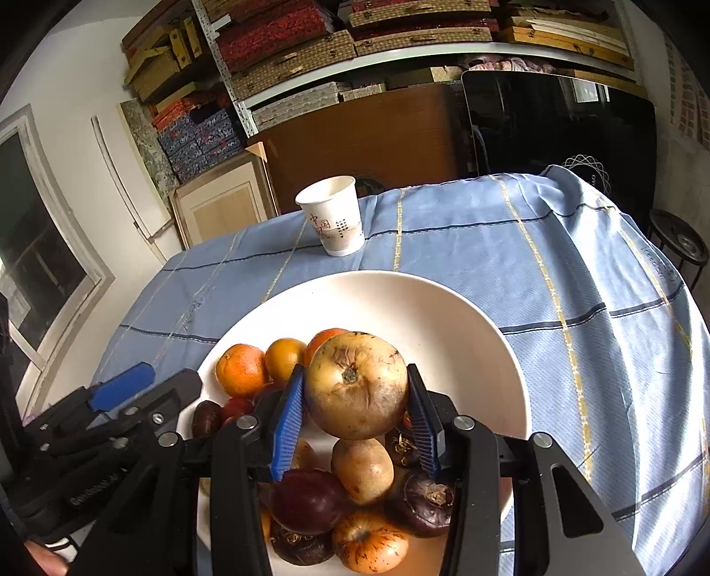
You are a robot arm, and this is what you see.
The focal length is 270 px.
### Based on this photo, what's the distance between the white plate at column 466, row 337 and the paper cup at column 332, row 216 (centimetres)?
About 20.0 centimetres.

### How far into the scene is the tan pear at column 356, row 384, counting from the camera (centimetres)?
About 10.0 centimetres.

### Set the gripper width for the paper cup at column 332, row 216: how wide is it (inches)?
About 2.4 inches.

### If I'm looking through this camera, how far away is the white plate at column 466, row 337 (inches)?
About 7.1 inches.

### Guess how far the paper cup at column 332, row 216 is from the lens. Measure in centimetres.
About 29.9 centimetres.

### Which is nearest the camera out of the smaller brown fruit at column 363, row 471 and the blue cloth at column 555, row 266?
The smaller brown fruit.

